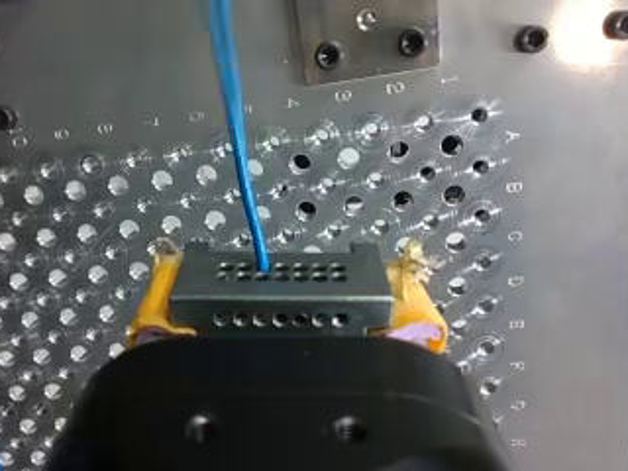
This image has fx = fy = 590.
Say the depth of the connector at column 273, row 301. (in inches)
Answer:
Looking through the camera, the connector at column 273, row 301 is about 4 inches away.
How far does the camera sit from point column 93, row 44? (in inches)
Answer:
Point column 93, row 44 lies at roughly 9 inches from the camera.
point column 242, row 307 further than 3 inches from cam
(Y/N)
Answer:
Y.
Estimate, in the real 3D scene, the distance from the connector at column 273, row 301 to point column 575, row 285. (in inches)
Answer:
The segment joining the connector at column 273, row 301 and point column 575, row 285 has a length of 7 inches.
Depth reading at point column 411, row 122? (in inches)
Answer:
The distance between the lens and point column 411, row 122 is 9 inches.
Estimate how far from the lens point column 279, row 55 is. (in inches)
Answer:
Measured from the camera, point column 279, row 55 is 9 inches away.
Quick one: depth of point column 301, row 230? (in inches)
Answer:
The camera is separated from point column 301, row 230 by 10 inches.
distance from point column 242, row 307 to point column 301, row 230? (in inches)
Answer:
Taking depth into account, point column 242, row 307 and point column 301, row 230 are 6 inches apart.
